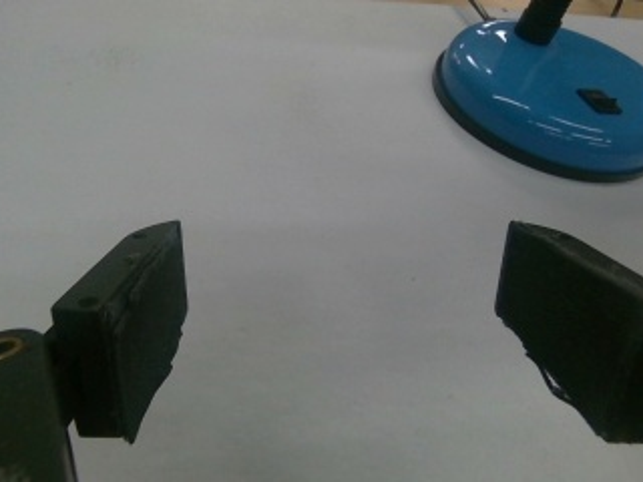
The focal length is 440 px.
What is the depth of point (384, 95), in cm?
26.1
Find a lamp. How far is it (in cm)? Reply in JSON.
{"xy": [565, 99], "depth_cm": 23.8}
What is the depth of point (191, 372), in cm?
13.9
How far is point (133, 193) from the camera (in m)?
0.184
